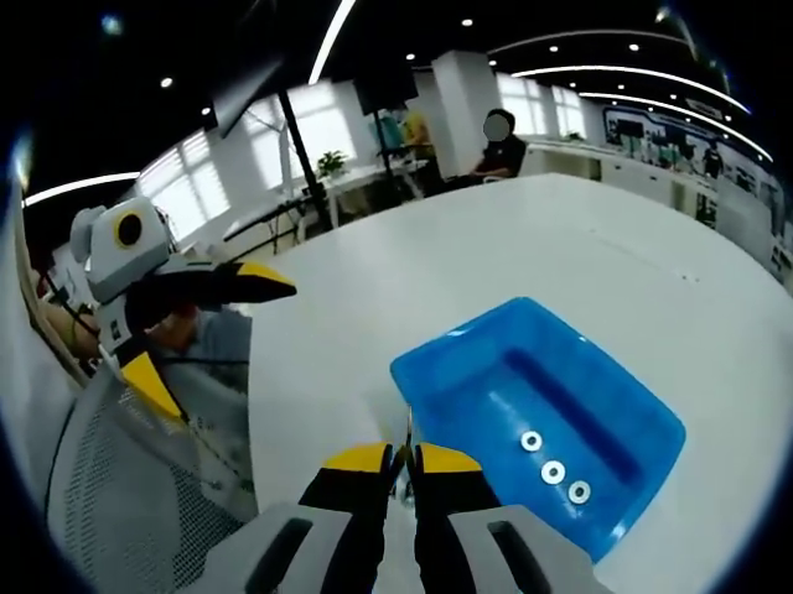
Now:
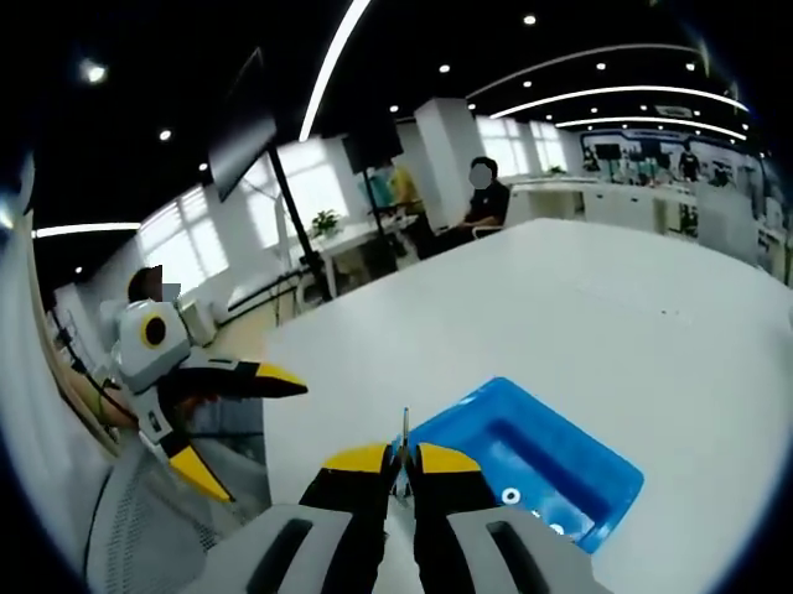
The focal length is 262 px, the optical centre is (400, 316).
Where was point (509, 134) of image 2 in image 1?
[530, 94]
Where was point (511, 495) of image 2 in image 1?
[531, 440]
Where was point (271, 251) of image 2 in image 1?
[275, 191]
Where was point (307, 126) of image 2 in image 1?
[318, 69]
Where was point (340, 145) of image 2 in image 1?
[351, 88]
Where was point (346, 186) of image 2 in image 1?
[355, 129]
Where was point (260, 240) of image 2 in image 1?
[264, 181]
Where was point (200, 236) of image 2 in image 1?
[201, 180]
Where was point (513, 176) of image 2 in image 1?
[530, 135]
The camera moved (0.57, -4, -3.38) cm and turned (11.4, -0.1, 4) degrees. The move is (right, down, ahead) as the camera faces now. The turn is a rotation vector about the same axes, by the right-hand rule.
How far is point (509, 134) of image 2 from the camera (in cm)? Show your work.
In image 1: (530, 94)
Lens distortion: too large to triangulate
Depth ≈ 396.4 cm
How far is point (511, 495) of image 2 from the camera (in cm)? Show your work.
In image 1: (531, 440)
Lens distortion: too large to triangulate
Depth ≈ 16.3 cm
